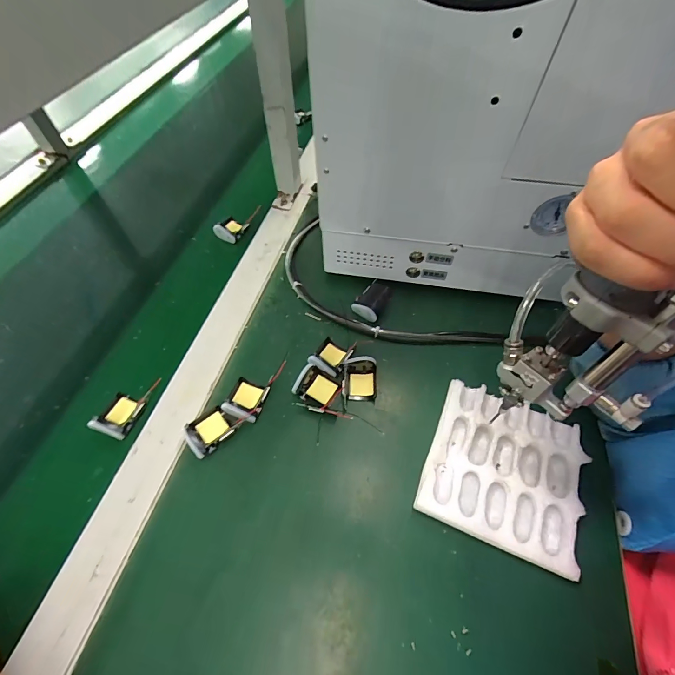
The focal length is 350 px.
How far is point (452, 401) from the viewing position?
0.34 metres

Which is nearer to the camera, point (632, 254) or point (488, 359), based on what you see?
point (632, 254)

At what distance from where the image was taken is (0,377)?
0.40m

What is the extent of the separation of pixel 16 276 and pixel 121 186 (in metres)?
0.41

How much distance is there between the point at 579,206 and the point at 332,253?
278mm

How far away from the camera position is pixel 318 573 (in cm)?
28.2

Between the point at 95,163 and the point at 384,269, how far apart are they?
73.0cm

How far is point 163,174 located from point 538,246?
2.765 feet

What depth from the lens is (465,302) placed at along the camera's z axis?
1.390ft

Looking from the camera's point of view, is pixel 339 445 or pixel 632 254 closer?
pixel 632 254

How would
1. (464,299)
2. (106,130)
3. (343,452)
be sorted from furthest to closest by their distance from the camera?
(106,130) → (464,299) → (343,452)

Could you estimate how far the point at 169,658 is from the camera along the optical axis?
0.25m

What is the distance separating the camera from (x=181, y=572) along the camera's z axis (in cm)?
27.8

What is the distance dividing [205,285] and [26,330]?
22.9cm

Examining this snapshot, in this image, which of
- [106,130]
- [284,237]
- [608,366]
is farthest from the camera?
[106,130]

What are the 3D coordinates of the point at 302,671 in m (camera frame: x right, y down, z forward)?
(-0.025, 0.241, 0.249)

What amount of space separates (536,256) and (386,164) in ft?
0.63

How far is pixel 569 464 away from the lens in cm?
31.1

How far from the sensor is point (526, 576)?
276 mm

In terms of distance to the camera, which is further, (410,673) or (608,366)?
(410,673)

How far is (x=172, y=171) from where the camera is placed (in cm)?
82.9

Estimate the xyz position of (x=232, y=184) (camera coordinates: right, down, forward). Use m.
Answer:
(-0.265, -0.385, 0.873)

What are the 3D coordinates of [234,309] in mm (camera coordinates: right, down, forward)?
(-125, -33, 418)
